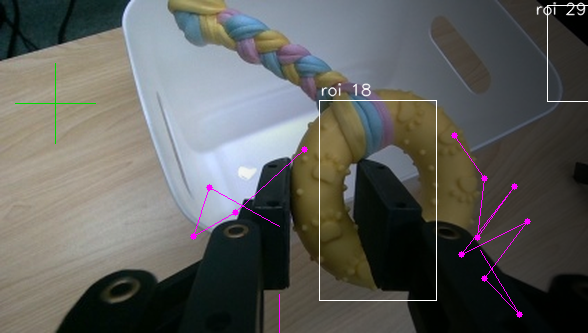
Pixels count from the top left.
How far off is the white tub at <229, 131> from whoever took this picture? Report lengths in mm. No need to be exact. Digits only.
315
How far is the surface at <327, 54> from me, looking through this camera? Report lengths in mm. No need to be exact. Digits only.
332
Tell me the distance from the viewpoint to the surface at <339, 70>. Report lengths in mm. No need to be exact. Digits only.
358
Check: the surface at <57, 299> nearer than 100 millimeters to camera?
no
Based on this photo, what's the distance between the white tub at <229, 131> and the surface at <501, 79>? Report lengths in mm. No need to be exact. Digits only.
247
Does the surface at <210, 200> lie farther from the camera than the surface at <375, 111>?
yes
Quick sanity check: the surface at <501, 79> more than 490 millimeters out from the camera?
no
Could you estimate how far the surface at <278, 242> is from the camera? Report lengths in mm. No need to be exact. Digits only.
74
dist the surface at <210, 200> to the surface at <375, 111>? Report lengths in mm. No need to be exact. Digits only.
229
